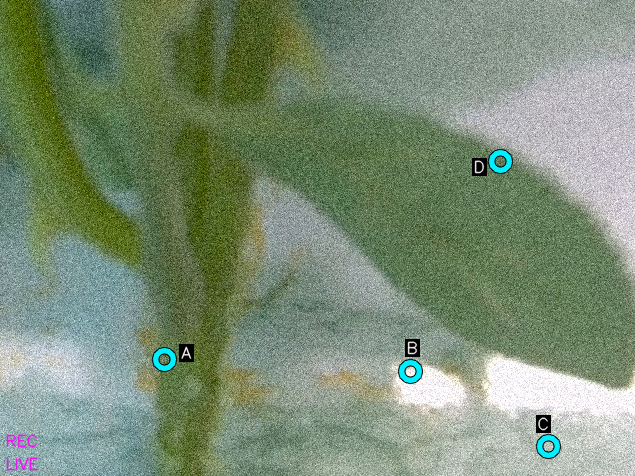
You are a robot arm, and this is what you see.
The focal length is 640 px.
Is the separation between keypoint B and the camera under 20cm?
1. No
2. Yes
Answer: 2. Yes
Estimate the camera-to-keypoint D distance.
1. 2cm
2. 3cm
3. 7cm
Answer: 3. 7cm
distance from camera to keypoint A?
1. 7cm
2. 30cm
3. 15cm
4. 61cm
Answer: 1. 7cm
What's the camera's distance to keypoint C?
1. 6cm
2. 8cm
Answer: 2. 8cm
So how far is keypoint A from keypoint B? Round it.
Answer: 3cm.
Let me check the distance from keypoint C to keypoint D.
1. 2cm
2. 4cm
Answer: 2. 4cm
